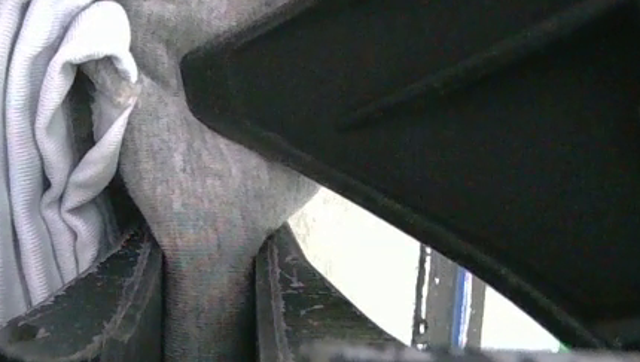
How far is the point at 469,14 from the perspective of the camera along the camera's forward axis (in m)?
0.096

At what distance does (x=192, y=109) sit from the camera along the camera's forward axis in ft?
0.367

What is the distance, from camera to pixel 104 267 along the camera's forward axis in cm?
9.8

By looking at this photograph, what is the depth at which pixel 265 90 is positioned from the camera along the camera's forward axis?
111 mm

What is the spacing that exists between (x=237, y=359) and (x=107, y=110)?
0.164ft

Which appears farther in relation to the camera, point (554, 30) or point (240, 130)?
point (240, 130)

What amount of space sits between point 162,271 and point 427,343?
0.276m

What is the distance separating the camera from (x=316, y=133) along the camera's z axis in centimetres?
11.0

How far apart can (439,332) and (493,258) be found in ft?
0.961

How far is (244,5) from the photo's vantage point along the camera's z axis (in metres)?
0.110

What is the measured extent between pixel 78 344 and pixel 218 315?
4.7cm

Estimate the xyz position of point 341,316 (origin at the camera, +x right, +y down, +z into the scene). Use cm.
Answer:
(0.2, 1.7, 8.4)

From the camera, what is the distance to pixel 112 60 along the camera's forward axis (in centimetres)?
10.4

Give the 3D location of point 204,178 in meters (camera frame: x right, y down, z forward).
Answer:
(-0.020, -0.001, 0.112)

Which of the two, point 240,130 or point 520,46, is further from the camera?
point 240,130

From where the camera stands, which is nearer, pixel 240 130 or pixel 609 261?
pixel 609 261

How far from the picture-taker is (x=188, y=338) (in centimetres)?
11.2

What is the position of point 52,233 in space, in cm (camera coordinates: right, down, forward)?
(-4.7, 0.9, 11.0)

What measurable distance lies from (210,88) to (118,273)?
36mm

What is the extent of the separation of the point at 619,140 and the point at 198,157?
65 millimetres

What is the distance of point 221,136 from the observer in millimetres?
114
